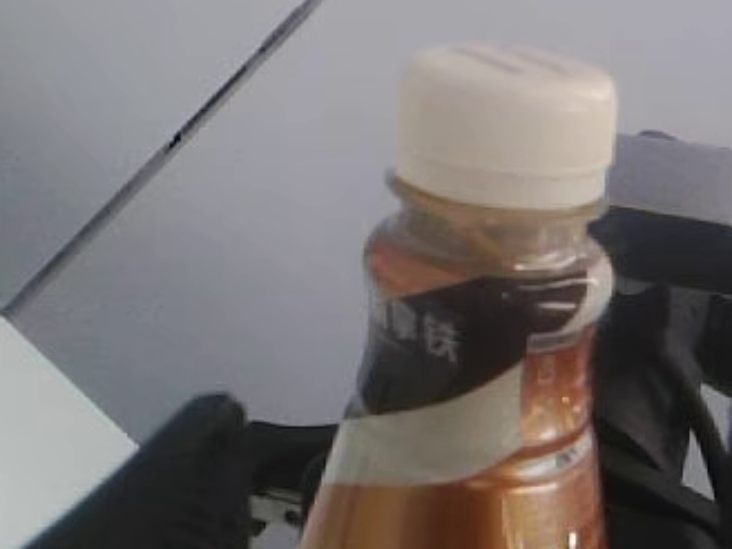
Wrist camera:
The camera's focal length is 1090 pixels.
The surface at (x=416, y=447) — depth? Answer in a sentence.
I'd say 6.0 inches.

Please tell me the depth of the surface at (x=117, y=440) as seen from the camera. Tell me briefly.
Roughly 33.6 inches.

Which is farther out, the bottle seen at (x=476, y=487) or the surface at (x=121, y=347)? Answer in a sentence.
The surface at (x=121, y=347), it's more distant.

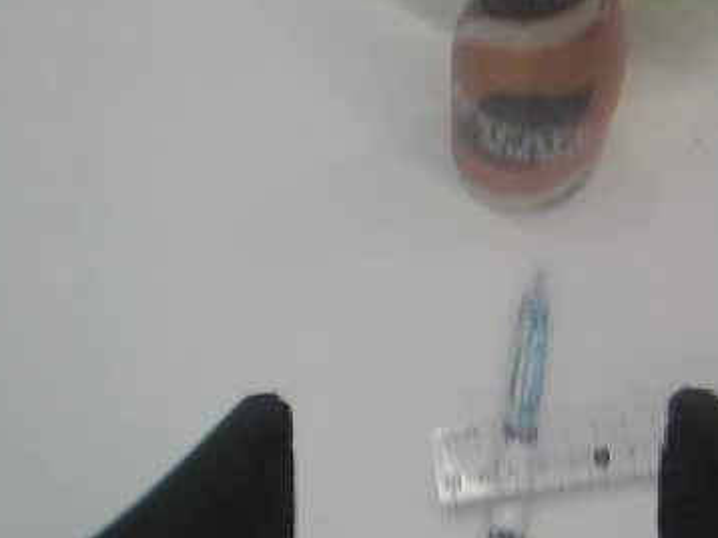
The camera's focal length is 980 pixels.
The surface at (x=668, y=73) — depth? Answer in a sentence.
I'd say 15.3 inches.

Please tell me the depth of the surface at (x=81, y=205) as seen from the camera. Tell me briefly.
Roughly 15.2 inches.

